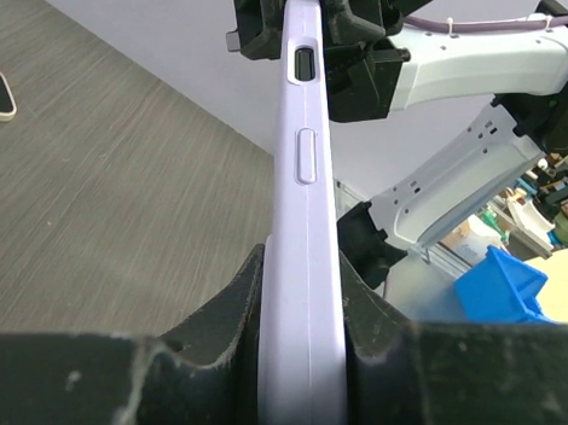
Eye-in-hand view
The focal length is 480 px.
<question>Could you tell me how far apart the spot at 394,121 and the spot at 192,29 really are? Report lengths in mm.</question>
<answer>378 mm</answer>
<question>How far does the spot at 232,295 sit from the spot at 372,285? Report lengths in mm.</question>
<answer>520 mm</answer>
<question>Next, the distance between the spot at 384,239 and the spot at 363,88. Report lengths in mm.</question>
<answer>255 mm</answer>
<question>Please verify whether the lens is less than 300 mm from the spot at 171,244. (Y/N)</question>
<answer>N</answer>
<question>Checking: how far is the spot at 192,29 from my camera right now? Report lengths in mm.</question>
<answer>754 mm</answer>
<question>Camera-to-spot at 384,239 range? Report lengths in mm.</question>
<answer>555 mm</answer>
